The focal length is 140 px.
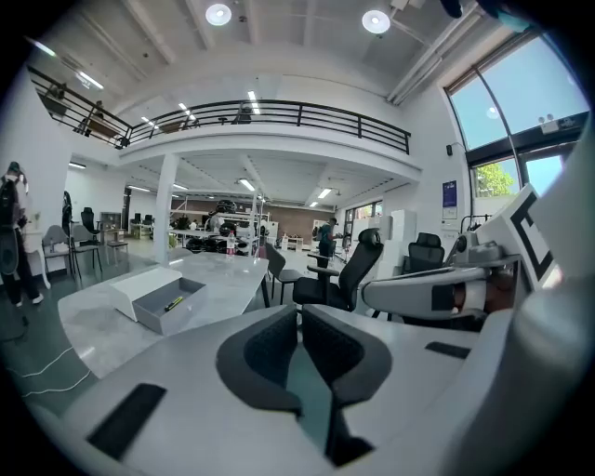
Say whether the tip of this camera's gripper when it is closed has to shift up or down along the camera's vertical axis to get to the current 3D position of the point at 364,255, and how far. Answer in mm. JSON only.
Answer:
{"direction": "down", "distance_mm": 112}

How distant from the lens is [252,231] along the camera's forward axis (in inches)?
94.40

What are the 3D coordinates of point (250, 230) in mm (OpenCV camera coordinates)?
(-811, -121, 2376)

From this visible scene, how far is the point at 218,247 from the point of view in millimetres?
2498

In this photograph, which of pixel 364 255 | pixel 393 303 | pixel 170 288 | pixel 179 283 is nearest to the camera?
pixel 393 303

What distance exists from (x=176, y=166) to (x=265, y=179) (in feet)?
9.030

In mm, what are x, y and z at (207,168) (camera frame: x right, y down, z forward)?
(-2735, -2097, 3635)

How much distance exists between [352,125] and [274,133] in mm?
1705

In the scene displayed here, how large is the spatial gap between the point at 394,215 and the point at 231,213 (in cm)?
353.3

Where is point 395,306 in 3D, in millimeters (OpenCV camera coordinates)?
(82, 58, 96)

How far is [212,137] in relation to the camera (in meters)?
2.106

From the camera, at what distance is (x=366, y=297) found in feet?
0.381

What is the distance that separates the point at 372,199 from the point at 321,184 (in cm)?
178.5

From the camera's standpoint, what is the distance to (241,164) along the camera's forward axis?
10.995 ft

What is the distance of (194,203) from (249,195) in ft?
13.373

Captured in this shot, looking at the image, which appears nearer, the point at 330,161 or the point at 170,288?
the point at 170,288

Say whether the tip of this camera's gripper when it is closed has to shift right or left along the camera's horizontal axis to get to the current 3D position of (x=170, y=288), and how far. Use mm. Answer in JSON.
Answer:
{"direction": "left", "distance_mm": 475}

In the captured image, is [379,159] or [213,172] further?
[213,172]

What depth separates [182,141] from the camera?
6.774ft

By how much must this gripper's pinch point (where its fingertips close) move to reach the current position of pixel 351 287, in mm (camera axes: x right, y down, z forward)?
(437, 360, 952)

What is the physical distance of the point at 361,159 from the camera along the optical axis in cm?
228.6

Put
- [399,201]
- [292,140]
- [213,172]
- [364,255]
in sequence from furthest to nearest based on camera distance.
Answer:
[213,172], [399,201], [292,140], [364,255]

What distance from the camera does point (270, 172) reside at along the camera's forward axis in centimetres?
389.3

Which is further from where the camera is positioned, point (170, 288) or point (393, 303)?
point (170, 288)

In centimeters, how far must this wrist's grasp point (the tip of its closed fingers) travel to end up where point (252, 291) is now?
55.3

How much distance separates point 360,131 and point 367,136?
20.2 centimetres

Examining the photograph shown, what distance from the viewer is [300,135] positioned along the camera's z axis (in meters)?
2.112
